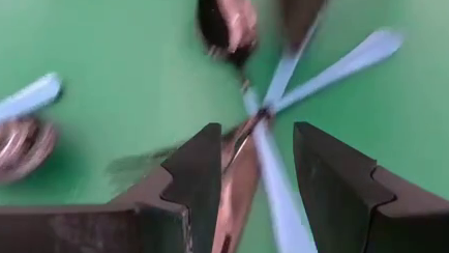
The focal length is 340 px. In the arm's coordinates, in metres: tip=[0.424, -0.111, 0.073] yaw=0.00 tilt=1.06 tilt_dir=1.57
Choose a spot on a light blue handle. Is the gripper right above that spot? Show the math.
Light blue handle: pixel (38, 94)
Where the gripper would land: (250, 217)
Gap right in the picture ≈ -0.131 m
Gap up in the picture ≈ 0.074 m
Picture right, in the arm's axes = (cos(yaw), sin(yaw)) = (cos(0.00), sin(0.00)) = (1.000, 0.000)
Picture up, in the arm's axes = (-sin(yaw), cos(yaw)) = (0.000, 1.000)
Move = gap right × picture right + gap up × picture up = -0.131 × (1.000, 0.000) + 0.074 × (0.000, 1.000) = (-0.131, 0.074) m
Target = tip + move = (0.424, -0.111) + (-0.131, 0.074) = (0.293, -0.037) m
Distance to move = √((-0.131)² + 0.074²) = 0.150 m
Lined up (within 0.02 m)? 0.150 ≥ 0.02, so no
